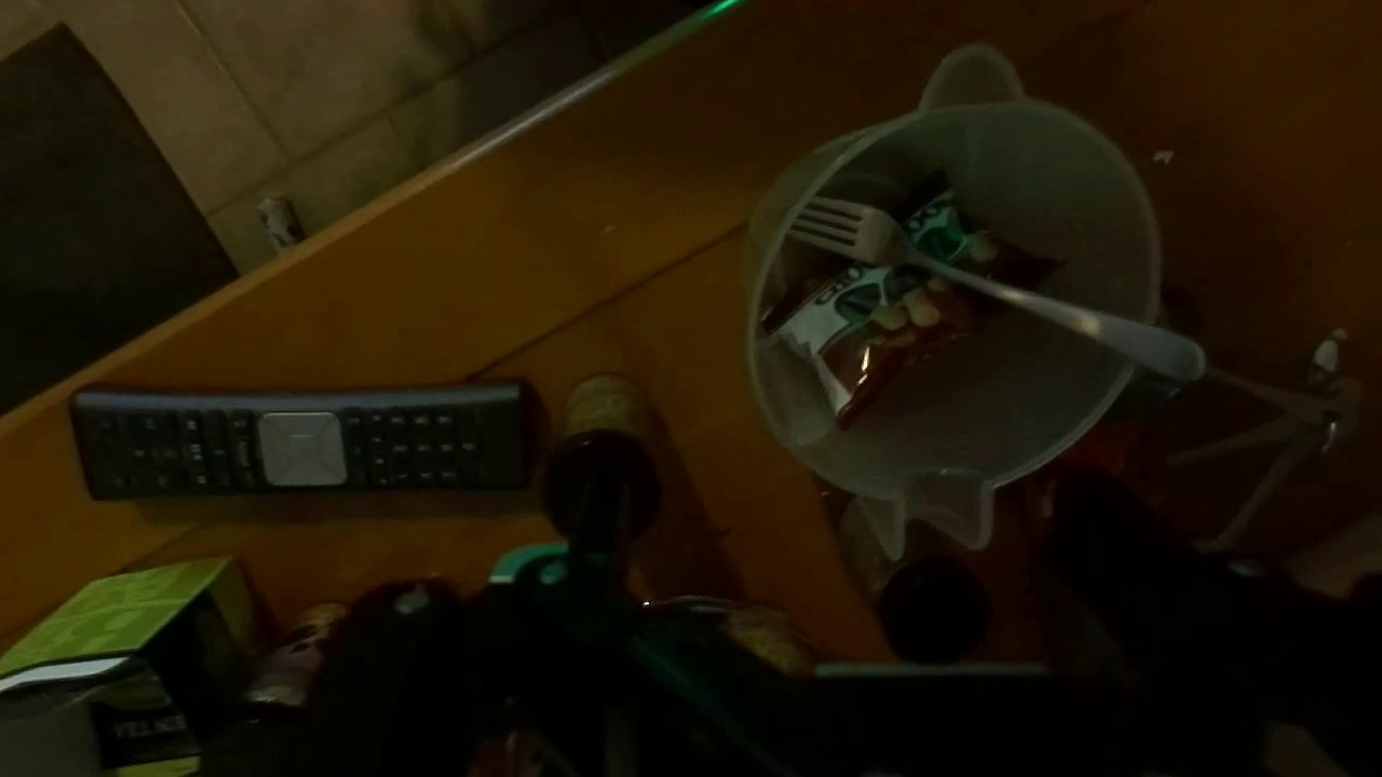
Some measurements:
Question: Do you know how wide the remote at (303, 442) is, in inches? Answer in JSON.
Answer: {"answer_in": 1.7}

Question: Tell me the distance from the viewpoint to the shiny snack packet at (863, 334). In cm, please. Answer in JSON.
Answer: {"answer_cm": 32.2}

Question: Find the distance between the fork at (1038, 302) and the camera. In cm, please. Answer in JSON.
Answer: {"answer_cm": 27.2}

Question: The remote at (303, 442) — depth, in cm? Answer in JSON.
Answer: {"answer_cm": 35.0}

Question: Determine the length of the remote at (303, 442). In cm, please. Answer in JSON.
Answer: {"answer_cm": 19.2}

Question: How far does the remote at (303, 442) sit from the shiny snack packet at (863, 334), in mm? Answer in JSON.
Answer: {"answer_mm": 247}

